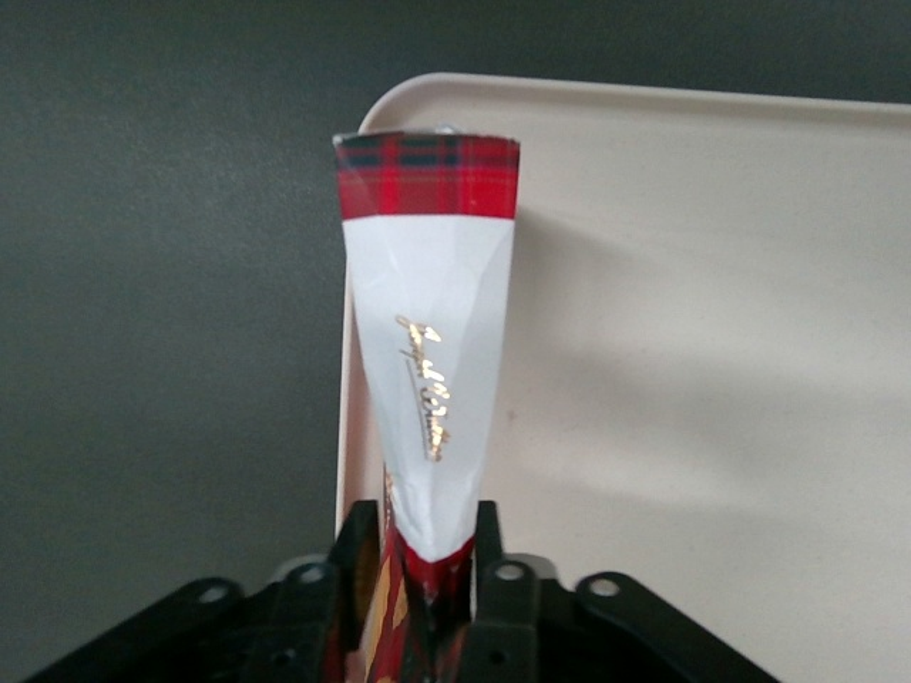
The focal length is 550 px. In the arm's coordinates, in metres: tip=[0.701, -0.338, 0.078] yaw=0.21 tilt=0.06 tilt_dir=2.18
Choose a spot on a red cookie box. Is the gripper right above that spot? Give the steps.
Red cookie box: pixel (427, 356)
Going straight down, the gripper lands at: (419, 525)
Error right in the picture: about 0.007 m
Error up in the picture: about 0.055 m
Picture right, in the arm's axes = (cos(yaw), sin(yaw)) = (cos(0.21), sin(0.21)) = (0.978, 0.208)
Picture up, in the arm's axes = (-sin(yaw), cos(yaw)) = (-0.208, 0.978)
Move = error right * picture right + error up * picture up = 0.007 * (0.978, 0.208) + 0.055 * (-0.208, 0.978) = (-0.005, 0.055) m
Goal = tip + move = (0.701, -0.338) + (-0.005, 0.055) = (0.696, -0.283) m
Length of the move = sqrt((-0.005)^2 + 0.055^2) = 0.055 m
Lined up (within 0.02 m)? 0.055 >= 0.02, so no
